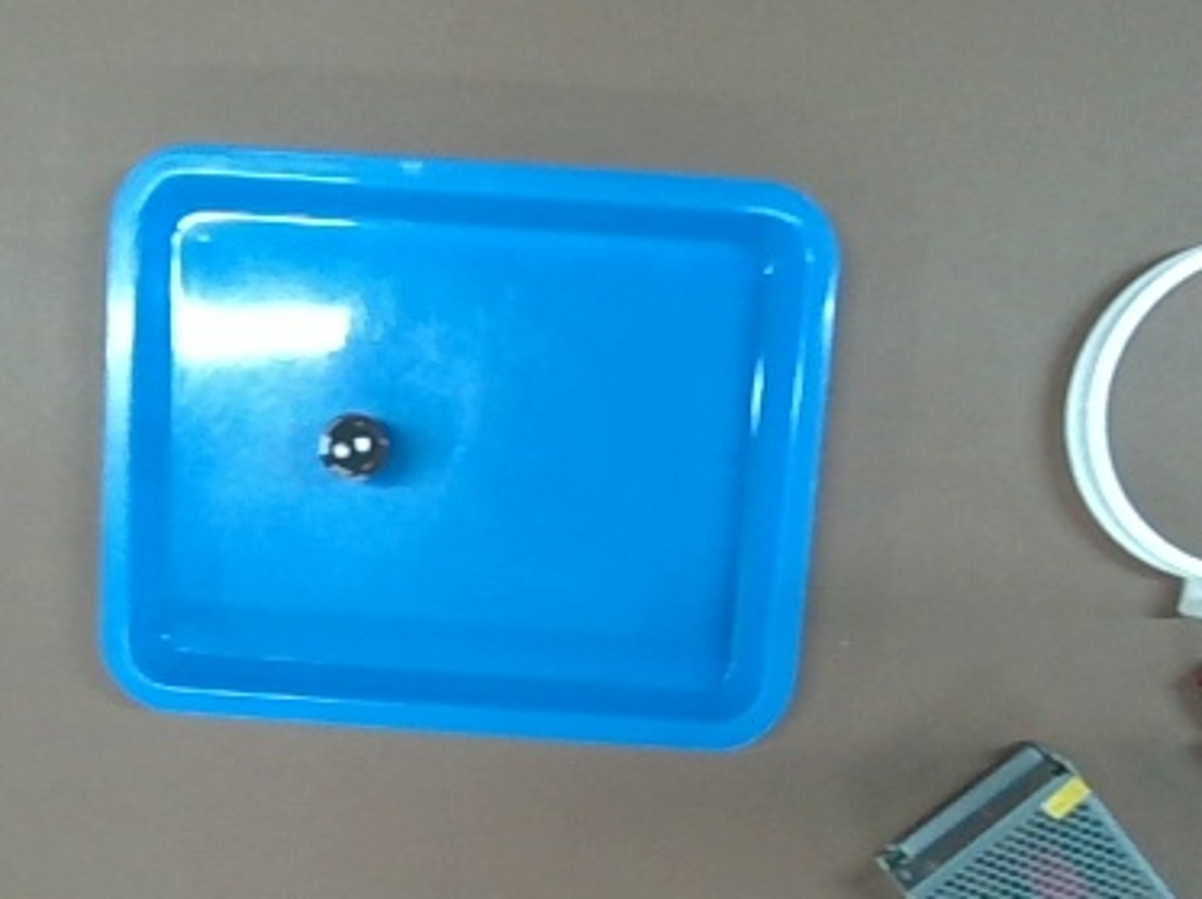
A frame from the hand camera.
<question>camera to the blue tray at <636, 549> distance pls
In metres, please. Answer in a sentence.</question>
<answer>The blue tray at <636, 549> appears at a camera distance of 0.618 m.</answer>
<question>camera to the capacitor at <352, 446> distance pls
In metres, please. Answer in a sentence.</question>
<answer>The capacitor at <352, 446> appears at a camera distance of 0.564 m.</answer>
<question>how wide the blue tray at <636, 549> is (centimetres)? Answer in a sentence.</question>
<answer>The span of the blue tray at <636, 549> from edge to edge is 33.5 cm.</answer>
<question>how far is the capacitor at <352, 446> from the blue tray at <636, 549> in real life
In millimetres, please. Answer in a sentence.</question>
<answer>The straight-line distance between the blue tray at <636, 549> and the capacitor at <352, 446> is 152 mm.</answer>
